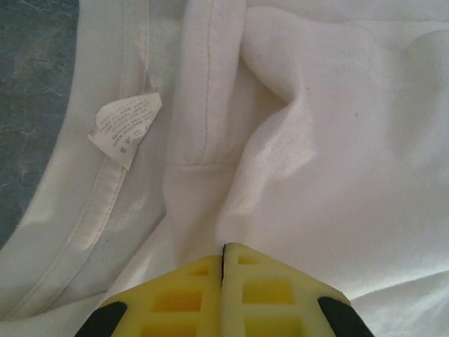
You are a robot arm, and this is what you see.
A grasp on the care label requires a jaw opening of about 0.02 m.
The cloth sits 0.14 m from the camera.
